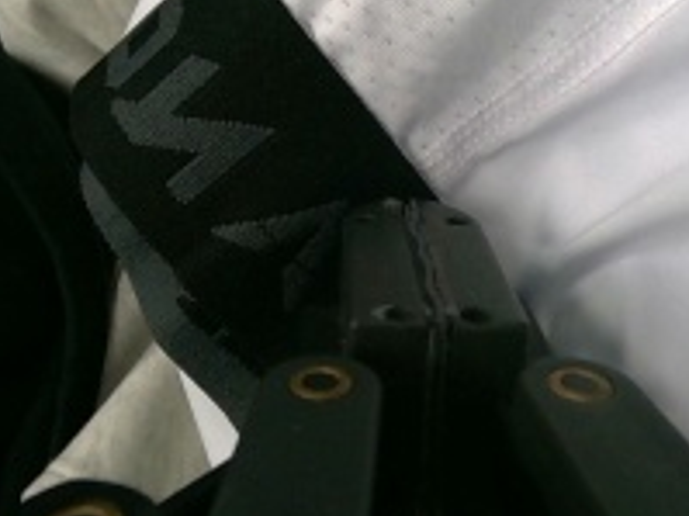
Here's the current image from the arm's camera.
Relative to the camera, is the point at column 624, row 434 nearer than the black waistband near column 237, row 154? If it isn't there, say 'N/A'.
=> yes
